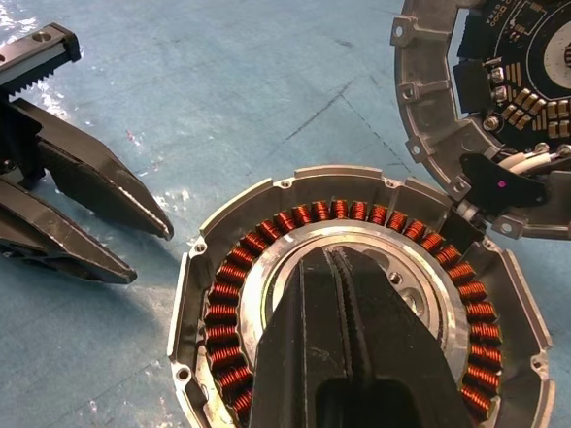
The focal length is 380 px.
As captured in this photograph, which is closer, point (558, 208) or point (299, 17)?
point (558, 208)

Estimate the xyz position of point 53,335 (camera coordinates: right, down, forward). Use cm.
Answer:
(-7.8, 4.1, 12.8)

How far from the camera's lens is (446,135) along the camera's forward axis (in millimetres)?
114

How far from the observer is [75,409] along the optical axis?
11.3 cm

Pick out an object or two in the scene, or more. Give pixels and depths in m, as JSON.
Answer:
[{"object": "motor housing", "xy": [423, 300], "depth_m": 0.107}]

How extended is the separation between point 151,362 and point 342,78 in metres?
0.181

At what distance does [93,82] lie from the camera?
0.225 m

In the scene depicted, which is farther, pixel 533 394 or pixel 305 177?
pixel 305 177

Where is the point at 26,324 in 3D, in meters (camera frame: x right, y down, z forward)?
(-0.088, 0.038, 0.130)

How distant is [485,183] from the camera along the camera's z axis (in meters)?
0.109

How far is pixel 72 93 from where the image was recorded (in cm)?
21.6

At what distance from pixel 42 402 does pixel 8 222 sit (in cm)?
5.6

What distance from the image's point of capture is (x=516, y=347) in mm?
102

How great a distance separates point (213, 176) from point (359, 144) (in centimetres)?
7.2

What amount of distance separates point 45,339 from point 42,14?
0.269 meters

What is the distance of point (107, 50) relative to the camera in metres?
0.250

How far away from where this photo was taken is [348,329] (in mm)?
64

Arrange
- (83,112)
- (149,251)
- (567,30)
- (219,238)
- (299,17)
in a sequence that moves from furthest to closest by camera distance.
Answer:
1. (299,17)
2. (83,112)
3. (149,251)
4. (219,238)
5. (567,30)
